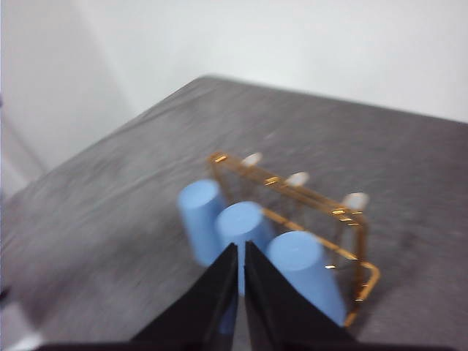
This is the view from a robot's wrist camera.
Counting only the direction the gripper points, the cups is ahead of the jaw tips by 0.24 meters.
